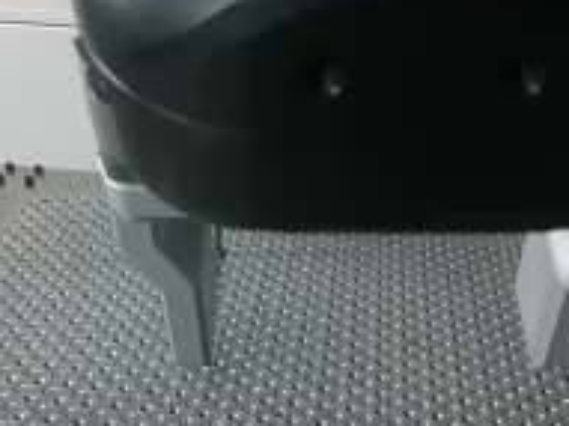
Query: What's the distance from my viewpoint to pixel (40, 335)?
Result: 26.9 inches
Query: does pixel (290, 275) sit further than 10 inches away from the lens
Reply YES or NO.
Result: YES
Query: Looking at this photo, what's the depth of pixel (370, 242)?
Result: 33.1 inches
